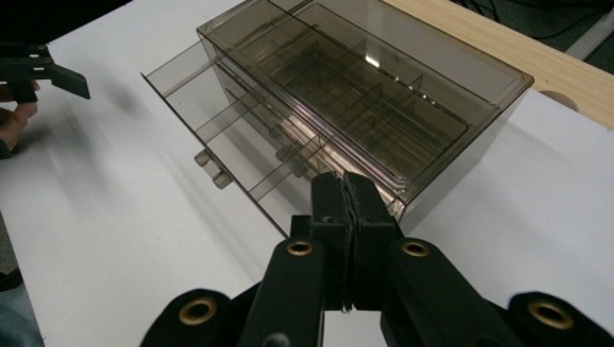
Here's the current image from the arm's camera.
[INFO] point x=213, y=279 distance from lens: 271 mm
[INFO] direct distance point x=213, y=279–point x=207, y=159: 112 mm
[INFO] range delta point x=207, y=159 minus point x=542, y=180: -55 mm
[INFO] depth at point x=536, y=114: 313 mm
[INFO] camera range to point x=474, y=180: 288 mm
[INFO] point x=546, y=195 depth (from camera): 273 mm
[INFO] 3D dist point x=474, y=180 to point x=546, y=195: 60 mm
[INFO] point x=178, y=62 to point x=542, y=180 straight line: 336 mm
